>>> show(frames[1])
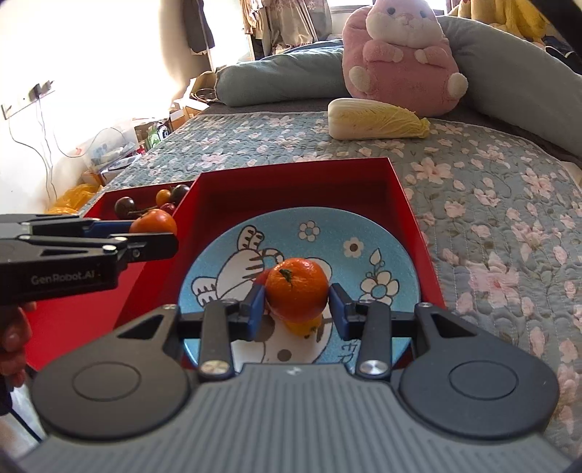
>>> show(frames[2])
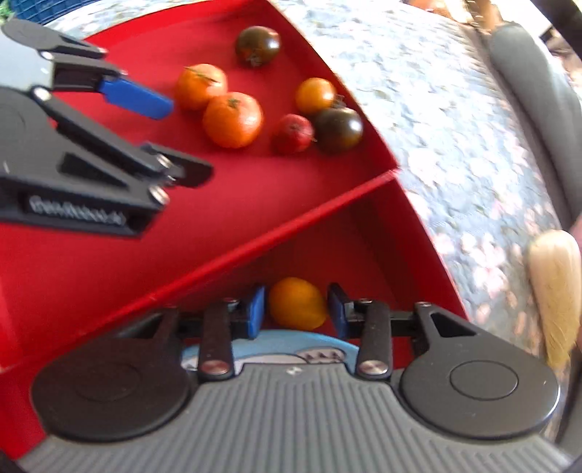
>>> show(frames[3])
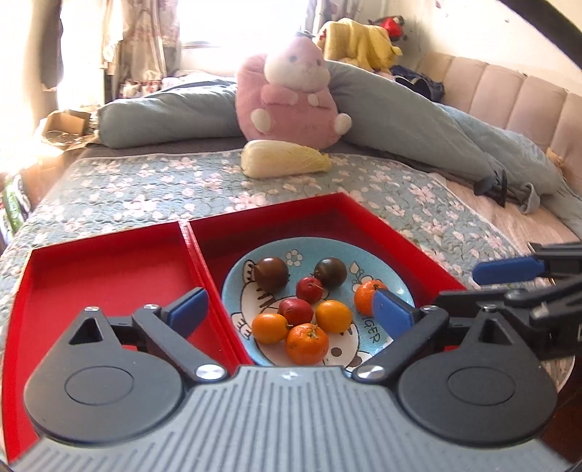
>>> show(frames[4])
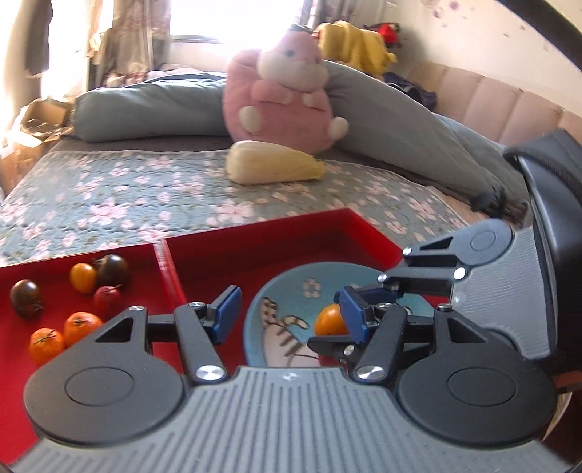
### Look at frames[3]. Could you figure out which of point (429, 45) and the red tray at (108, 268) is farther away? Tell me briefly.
Looks like point (429, 45).

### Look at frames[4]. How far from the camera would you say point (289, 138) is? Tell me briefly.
Roughly 0.622 m from the viewpoint.

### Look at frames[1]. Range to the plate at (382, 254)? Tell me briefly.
I'd estimate 0.235 m.

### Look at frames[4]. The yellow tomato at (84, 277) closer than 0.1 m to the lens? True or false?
false

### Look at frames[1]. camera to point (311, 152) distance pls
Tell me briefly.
Depth: 0.470 m.

